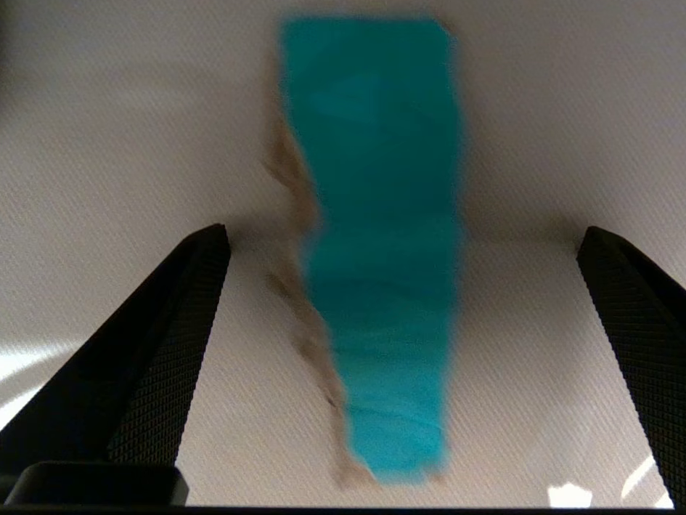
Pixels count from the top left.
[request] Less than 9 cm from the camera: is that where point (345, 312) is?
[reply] no
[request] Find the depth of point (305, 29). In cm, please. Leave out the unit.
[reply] 14.4
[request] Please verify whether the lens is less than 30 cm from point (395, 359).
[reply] yes
